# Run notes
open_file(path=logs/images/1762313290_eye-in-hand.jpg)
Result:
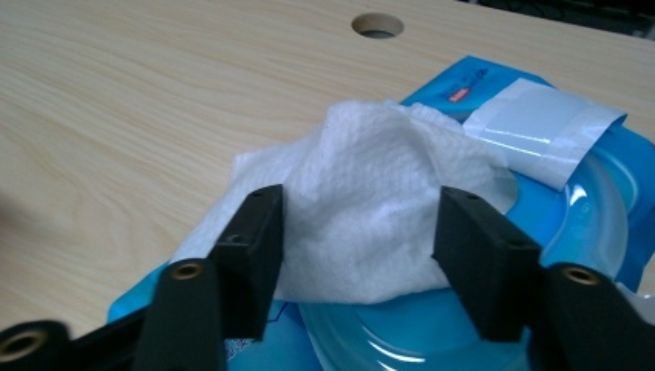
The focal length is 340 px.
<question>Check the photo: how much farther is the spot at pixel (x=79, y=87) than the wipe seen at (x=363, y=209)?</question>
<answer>~172 millimeters.</answer>
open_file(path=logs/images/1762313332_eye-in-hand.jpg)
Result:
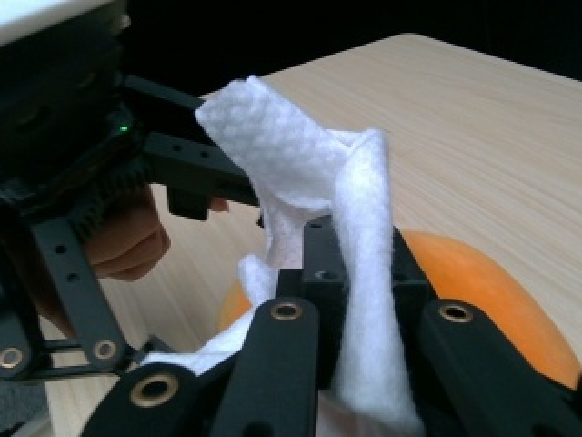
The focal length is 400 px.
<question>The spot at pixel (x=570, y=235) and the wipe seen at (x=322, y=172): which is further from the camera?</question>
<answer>The spot at pixel (x=570, y=235).</answer>
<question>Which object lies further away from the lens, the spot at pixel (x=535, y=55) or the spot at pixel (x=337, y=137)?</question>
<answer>The spot at pixel (x=535, y=55).</answer>
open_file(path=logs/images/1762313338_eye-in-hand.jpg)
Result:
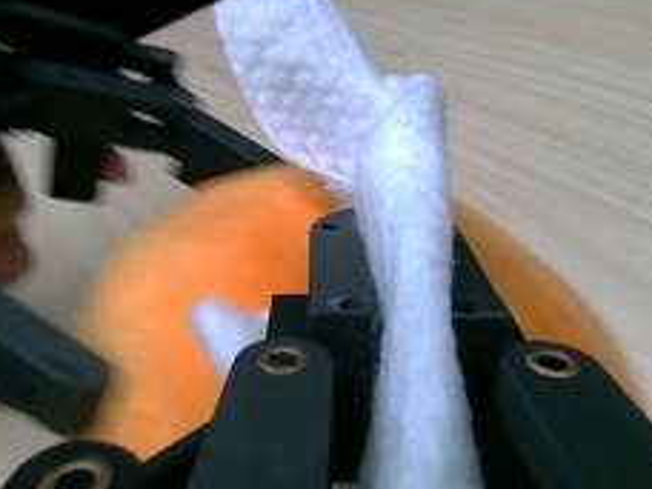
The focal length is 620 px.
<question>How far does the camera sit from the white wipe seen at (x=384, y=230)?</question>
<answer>~87 millimeters.</answer>
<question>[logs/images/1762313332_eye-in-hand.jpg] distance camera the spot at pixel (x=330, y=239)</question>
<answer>~92 millimeters.</answer>
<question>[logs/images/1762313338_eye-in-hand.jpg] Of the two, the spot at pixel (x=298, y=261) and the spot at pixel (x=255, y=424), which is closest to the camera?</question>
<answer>The spot at pixel (x=255, y=424).</answer>
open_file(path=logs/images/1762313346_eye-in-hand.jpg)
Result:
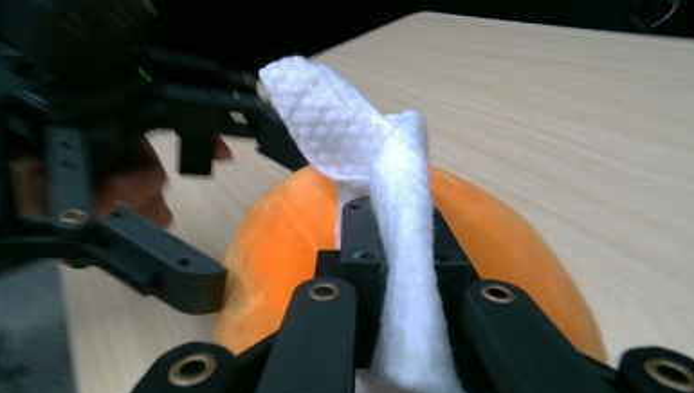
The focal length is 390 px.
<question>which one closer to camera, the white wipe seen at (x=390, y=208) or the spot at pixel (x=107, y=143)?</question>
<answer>The white wipe seen at (x=390, y=208).</answer>
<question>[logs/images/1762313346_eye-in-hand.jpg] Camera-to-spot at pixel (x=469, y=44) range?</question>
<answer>~507 millimeters.</answer>
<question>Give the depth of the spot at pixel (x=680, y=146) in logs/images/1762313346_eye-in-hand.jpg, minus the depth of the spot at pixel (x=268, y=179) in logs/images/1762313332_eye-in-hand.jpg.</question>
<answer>166 millimeters.</answer>
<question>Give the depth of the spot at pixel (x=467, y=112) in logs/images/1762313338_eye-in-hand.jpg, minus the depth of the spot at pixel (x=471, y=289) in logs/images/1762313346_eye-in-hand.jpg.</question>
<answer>267 millimeters.</answer>
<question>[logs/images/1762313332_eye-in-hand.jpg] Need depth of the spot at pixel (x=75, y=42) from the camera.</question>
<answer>~117 millimeters.</answer>
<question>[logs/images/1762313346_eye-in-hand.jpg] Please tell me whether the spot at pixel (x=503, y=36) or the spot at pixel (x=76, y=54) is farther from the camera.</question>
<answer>The spot at pixel (x=503, y=36).</answer>
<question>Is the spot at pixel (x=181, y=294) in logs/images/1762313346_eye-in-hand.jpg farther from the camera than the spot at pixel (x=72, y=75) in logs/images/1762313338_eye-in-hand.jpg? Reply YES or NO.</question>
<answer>NO.</answer>
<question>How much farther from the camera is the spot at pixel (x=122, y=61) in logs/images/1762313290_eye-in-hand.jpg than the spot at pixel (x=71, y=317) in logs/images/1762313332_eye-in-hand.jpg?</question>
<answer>171 millimeters.</answer>
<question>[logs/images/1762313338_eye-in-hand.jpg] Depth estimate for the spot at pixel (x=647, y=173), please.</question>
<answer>~271 millimeters.</answer>
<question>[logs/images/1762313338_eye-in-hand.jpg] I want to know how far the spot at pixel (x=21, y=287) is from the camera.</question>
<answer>~304 millimeters.</answer>
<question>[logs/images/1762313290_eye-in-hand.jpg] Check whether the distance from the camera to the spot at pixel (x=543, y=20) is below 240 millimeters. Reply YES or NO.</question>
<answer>NO.</answer>
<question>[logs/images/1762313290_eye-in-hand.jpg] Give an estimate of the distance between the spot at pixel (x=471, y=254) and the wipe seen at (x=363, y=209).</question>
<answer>~30 millimeters.</answer>
